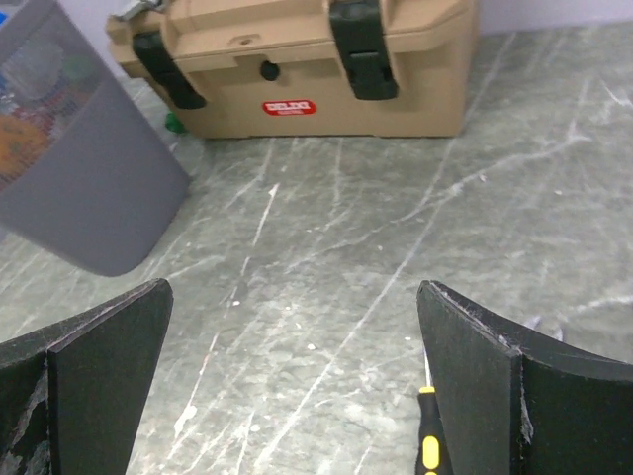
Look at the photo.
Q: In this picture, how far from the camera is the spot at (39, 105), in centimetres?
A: That's 41.5 centimetres.
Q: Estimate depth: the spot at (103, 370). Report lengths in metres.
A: Around 0.102 metres.
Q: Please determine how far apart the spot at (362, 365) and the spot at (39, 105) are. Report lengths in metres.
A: Close to 0.407 metres.
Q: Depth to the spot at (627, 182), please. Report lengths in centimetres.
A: Around 42.5 centimetres.
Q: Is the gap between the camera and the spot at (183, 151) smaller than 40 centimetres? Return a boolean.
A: false
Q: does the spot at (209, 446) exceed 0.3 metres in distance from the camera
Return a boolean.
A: true
